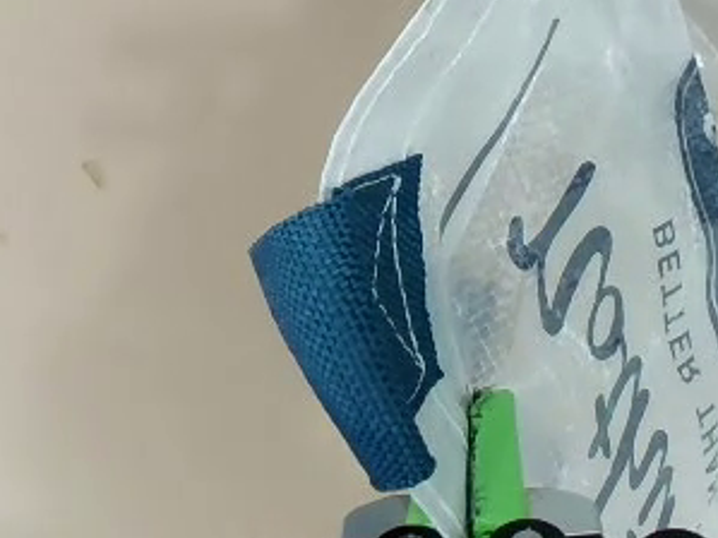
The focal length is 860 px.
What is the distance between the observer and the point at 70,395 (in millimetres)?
388

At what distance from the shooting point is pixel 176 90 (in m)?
0.355

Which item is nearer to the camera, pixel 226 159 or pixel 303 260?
pixel 303 260

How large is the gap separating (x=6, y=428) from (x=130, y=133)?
156 millimetres

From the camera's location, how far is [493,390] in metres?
0.138

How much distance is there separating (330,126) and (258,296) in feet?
0.262

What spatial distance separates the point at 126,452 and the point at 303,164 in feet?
0.522

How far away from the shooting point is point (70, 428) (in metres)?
0.392

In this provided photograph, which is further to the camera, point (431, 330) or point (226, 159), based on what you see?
point (226, 159)

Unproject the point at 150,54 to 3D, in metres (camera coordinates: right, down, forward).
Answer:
(-0.090, -0.089, 0.352)

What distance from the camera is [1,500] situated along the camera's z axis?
40.3cm

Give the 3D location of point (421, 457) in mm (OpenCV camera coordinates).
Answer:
(9, 28, 124)

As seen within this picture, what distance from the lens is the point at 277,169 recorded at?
0.362 m

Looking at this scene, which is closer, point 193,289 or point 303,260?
point 303,260

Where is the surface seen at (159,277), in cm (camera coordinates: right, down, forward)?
(-8.8, 0.4, 37.4)

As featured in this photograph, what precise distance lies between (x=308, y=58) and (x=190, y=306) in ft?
0.386

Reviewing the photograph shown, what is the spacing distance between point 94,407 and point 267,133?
0.492 ft

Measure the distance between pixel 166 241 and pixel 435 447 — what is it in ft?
0.868

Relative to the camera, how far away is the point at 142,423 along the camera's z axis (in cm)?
39.1

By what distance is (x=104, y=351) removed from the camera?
15.08 inches

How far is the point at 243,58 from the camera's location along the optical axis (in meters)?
0.352
